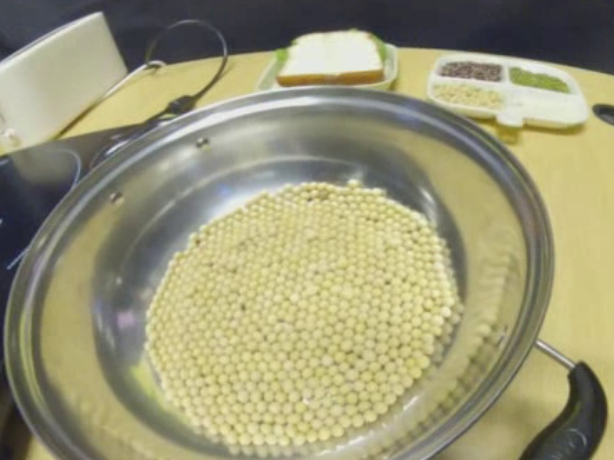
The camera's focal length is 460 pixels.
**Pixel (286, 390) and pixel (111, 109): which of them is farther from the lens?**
pixel (111, 109)

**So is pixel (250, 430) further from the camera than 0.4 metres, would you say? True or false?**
false

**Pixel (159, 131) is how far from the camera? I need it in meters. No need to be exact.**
0.28 metres

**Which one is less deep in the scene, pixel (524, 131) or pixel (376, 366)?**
pixel (376, 366)

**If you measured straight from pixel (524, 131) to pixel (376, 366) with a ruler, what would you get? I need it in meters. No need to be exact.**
0.31 metres

